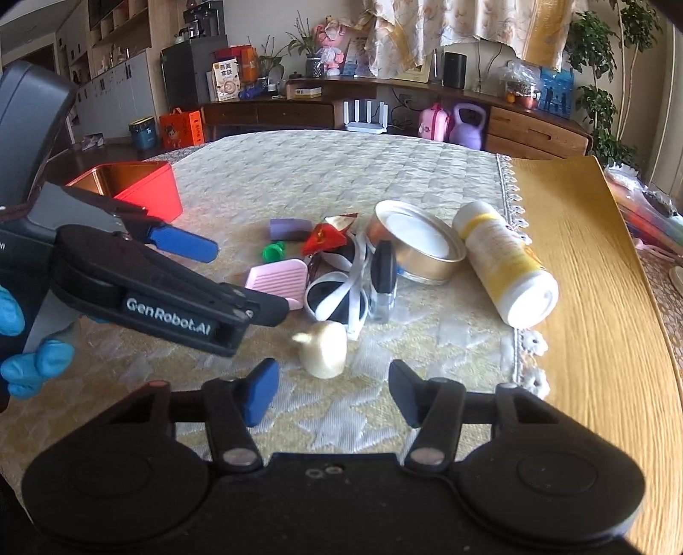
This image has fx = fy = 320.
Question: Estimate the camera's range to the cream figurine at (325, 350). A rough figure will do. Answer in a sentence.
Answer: From where the picture was taken, the cream figurine at (325, 350) is about 6 inches away.

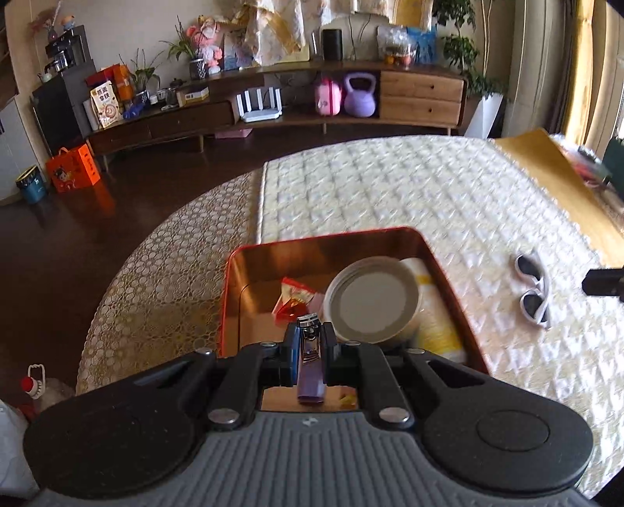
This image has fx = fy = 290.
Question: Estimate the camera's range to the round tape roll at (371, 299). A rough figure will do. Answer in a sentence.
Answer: From where the picture was taken, the round tape roll at (371, 299) is about 9 inches away.

